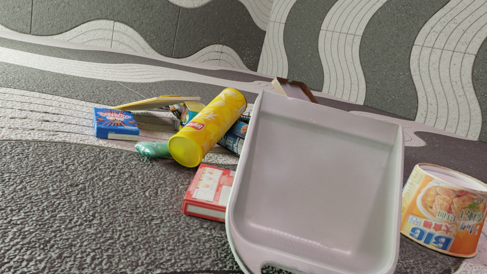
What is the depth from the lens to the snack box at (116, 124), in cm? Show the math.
Edge pixels: (93, 122), (138, 126)
Actual span across the view: about 10.0 cm
Span in pixels = sqrt((138 - 93)^2 + (126 - 122)^2) = 45 px
Focal length: about 350 px
Depth = focal length * actual span / span in pixels = 350 * 10.0 / 45 = 77.8 cm
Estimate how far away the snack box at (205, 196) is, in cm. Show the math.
Edge pixels: (213, 165), (201, 218)
Actual span across the view: about 8.6 cm
Span in pixels = sqrt((213 - 201)^2 + (218 - 165)^2) = 54 px
Depth = focal length * actual span / span in pixels = 350 * 8.6 / 54 = 55.7 cm
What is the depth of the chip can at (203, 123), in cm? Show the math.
Edge pixels: (242, 93), (175, 160)
Actual span across the view: about 19.4 cm
Span in pixels = sqrt((242 - 175)^2 + (160 - 93)^2) = 95 px
Depth = focal length * actual span / span in pixels = 350 * 19.4 / 95 = 71.5 cm
